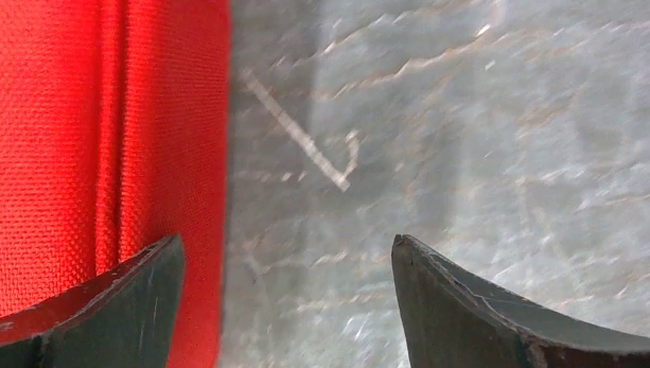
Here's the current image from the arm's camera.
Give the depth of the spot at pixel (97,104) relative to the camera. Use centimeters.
14.7 cm.
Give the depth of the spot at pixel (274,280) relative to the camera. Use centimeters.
21.8 cm.
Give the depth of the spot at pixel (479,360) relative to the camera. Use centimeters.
8.3 cm.
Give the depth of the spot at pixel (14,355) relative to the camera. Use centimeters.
5.7 cm.
